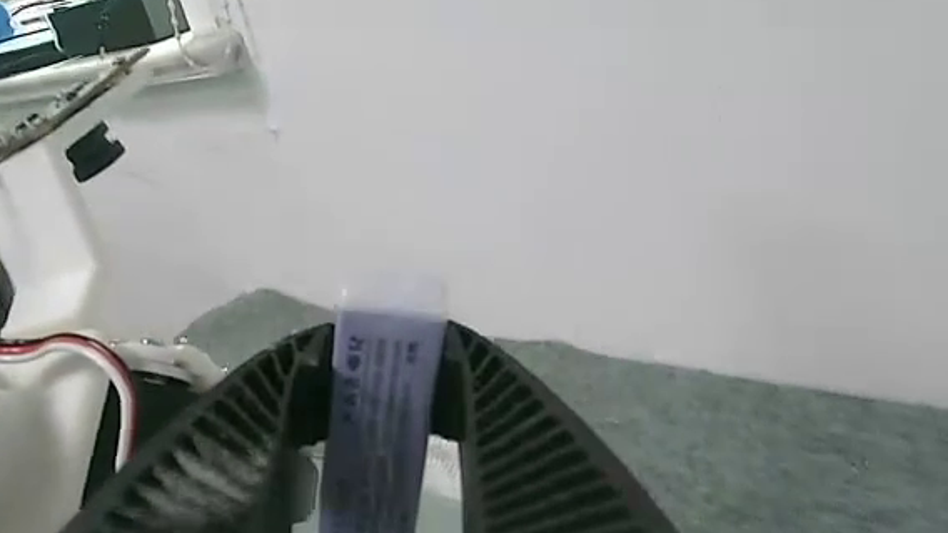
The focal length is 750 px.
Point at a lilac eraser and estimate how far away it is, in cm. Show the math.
Pixel: (371, 445)
Edge pixels: (329, 429), (428, 438)
Span in pixels = √((428 - 329)² + (438 - 429)²) = 99 px
Real span ≈ 1.6 cm
Depth = focal length · real span / span in pixels = 750 · 1.6 / 99 = 12.1 cm
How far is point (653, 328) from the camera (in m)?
0.57
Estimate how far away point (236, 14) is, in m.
0.66
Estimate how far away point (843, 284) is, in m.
0.48
